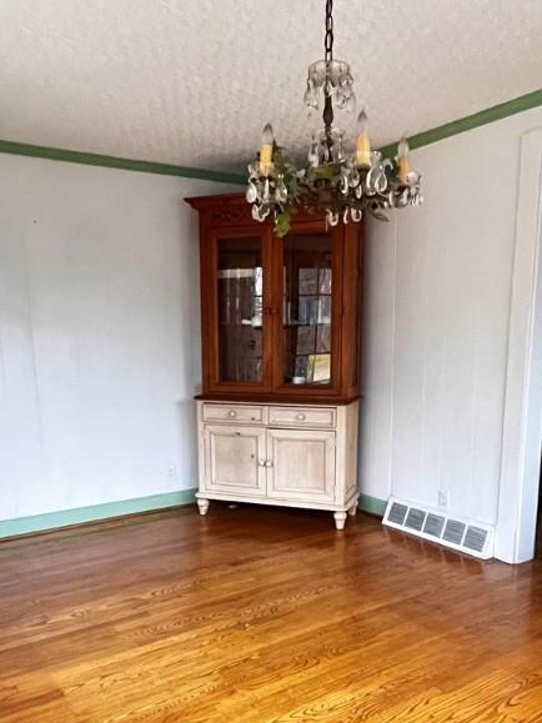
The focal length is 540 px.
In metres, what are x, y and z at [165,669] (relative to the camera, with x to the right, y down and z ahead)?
(-0.41, 1.21, 2.06)

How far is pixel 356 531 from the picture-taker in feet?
11.5

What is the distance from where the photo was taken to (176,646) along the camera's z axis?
2.21 meters

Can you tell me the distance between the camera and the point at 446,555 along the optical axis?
10.1 ft

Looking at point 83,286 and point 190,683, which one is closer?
point 190,683

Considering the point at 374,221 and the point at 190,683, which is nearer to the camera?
the point at 190,683

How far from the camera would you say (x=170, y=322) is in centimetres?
403

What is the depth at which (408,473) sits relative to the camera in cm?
355

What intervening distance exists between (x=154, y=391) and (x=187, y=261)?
3.22 feet

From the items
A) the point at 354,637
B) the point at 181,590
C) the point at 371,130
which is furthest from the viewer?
the point at 371,130

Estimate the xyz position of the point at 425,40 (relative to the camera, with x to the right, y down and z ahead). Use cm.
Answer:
(62, -128, 227)

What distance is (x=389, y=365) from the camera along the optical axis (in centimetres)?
369

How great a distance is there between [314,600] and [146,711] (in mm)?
990

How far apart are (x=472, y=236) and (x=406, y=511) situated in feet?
5.80

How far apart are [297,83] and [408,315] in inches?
60.2

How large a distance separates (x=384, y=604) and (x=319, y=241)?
2.27 m

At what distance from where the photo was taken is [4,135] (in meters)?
3.34

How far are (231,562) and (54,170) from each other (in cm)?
266

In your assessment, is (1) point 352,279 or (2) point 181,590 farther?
(1) point 352,279

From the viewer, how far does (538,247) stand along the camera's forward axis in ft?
9.25

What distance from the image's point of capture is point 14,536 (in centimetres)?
349

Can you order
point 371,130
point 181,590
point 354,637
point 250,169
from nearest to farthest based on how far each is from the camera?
point 250,169
point 354,637
point 181,590
point 371,130

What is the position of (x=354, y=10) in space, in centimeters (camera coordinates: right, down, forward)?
(30, -126, 207)
